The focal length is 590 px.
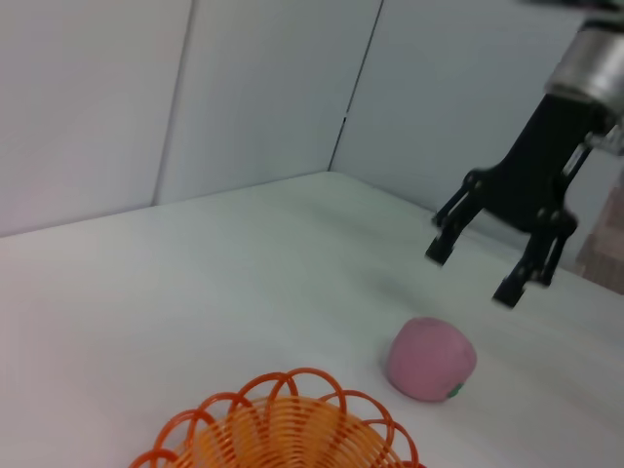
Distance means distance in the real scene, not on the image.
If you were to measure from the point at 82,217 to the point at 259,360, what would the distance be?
8.69 inches

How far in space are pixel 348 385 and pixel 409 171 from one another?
494mm

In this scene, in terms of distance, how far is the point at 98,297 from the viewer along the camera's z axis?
0.422m

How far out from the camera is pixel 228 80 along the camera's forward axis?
58.9cm

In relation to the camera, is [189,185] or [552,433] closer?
[552,433]

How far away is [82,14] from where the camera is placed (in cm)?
42.3

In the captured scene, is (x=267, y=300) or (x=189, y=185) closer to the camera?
(x=267, y=300)

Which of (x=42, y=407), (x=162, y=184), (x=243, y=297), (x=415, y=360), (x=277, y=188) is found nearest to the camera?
(x=42, y=407)

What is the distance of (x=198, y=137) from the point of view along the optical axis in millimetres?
592

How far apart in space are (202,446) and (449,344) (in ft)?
0.601

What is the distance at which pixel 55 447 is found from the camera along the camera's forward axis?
29.7 centimetres

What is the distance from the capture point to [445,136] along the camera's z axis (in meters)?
0.811

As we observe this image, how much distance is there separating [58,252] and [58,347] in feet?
0.399

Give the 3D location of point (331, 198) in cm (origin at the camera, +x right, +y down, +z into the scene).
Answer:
(3.5, -5.1, 77.9)

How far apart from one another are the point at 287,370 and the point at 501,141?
0.507 metres

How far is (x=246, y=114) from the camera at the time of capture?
64.2 cm

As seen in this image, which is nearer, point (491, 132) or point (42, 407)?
point (42, 407)

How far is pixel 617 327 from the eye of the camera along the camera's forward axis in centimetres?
64.2

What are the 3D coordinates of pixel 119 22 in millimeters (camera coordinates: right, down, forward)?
(-140, -162, 452)

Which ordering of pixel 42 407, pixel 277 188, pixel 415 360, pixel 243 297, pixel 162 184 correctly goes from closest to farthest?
pixel 42 407 → pixel 415 360 → pixel 243 297 → pixel 162 184 → pixel 277 188

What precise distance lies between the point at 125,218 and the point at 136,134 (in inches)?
3.18

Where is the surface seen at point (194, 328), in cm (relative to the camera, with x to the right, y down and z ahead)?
(-7.8, 6.5, 42.0)

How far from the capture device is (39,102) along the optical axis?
426 millimetres
